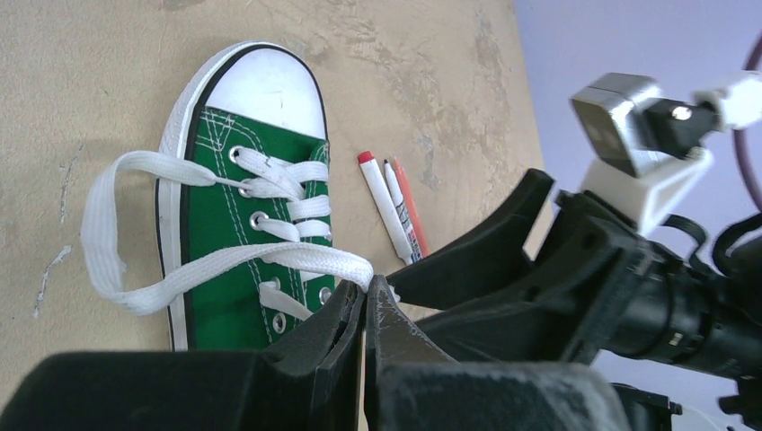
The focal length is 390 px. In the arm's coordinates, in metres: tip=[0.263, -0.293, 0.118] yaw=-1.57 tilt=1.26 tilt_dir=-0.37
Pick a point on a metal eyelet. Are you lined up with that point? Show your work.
Metal eyelet: at (258, 215)
Going straight down, the gripper lands at: (287, 291)
Gap right in the image ≈ -0.014 m
Gap up in the image ≈ 0.036 m
Image right, in the arm's axes = (cos(yaw), sin(yaw)) = (cos(-1.57), sin(-1.57)) = (0.001, -1.000)
Image up, in the arm's axes = (-sin(yaw), cos(yaw)) = (1.000, 0.001)
Move = gap right × image right + gap up × image up = -0.014 × (0.001, -1.000) + 0.036 × (1.000, 0.001) = (0.036, 0.014) m
New position = tip + move = (0.263, -0.293) + (0.036, 0.014) = (0.299, -0.279) m
Distance to move = √(0.036² + 0.014²) = 0.039 m
Lined up (within 0.02 m)? 0.039 ≥ 0.02, so no
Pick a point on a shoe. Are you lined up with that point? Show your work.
Shoe: at (239, 162)
Going straight down, the gripper lands at: (287, 291)
Gap right in the image ≈ -0.024 m
Gap up in the image ≈ 0.061 m
Image right, in the arm's axes = (cos(yaw), sin(yaw)) = (cos(-1.57), sin(-1.57)) = (0.001, -1.000)
Image up, in the arm's axes = (-sin(yaw), cos(yaw)) = (1.000, 0.001)
Move = gap right × image right + gap up × image up = -0.024 × (0.001, -1.000) + 0.061 × (1.000, 0.001) = (0.061, 0.024) m
New position = tip + move = (0.263, -0.293) + (0.061, 0.024) = (0.324, -0.269) m
Distance to move = √(0.061² + 0.024²) = 0.066 m
Lined up (within 0.02 m)? 0.066 ≥ 0.02, so no
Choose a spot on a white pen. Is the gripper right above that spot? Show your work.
White pen: at (371, 172)
Going straight down, the gripper lands at: (287, 291)
Gap right in the image ≈ 0.098 m
Gap up in the image ≈ 0.100 m
Image right, in the arm's axes = (cos(yaw), sin(yaw)) = (cos(-1.57), sin(-1.57)) = (0.001, -1.000)
Image up, in the arm's axes = (-sin(yaw), cos(yaw)) = (1.000, 0.001)
Move = gap right × image right + gap up × image up = 0.098 × (0.001, -1.000) + 0.100 × (1.000, 0.001) = (0.100, -0.098) m
New position = tip + move = (0.263, -0.293) + (0.100, -0.098) = (0.363, -0.391) m
Distance to move = √(0.100² + (-0.098)²) = 0.140 m
Lined up (within 0.02 m)? 0.140 ≥ 0.02, so no
